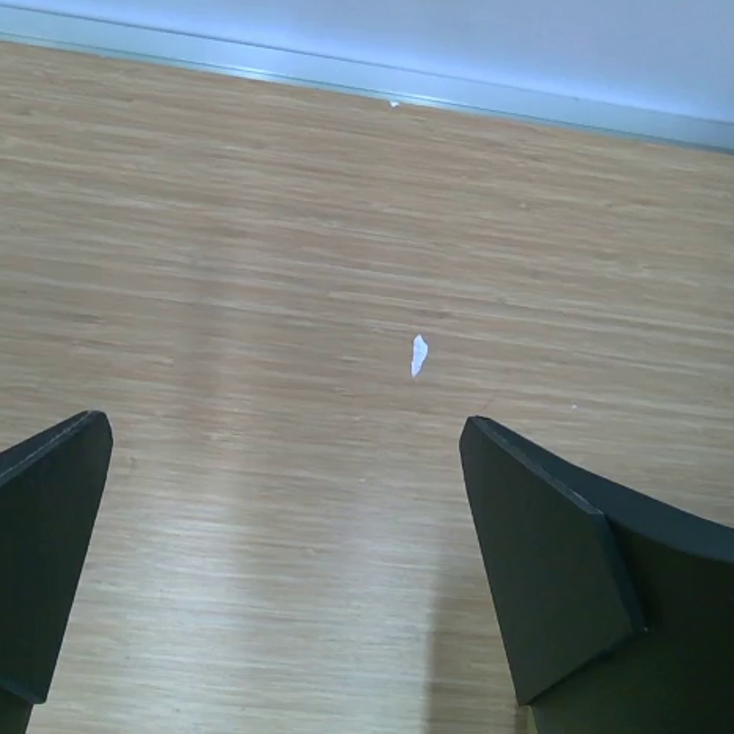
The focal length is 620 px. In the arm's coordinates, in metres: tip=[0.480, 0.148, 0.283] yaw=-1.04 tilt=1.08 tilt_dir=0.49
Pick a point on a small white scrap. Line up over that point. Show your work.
Small white scrap: pixel (420, 349)
Spot straight below the gripper: (256, 464)
Error right in the picture ≈ 0.112 m
Error up in the picture ≈ 0.079 m
Picture right, in the arm's axes = (cos(yaw), sin(yaw)) = (cos(-1.04), sin(-1.04)) = (0.506, -0.862)
Picture up, in the arm's axes = (-sin(yaw), cos(yaw)) = (0.862, 0.506)
Move = error right × picture right + error up × picture up = 0.112 × (0.506, -0.862) + 0.079 × (0.862, 0.506) = (0.125, -0.057) m
Goal = tip + move = (0.480, 0.148) + (0.125, -0.057) = (0.605, 0.091) m
Length of the move = √(0.125² + (-0.057)²) = 0.137 m
Lined up before the move (within 0.02 m)? 0.137 ≥ 0.02, so no
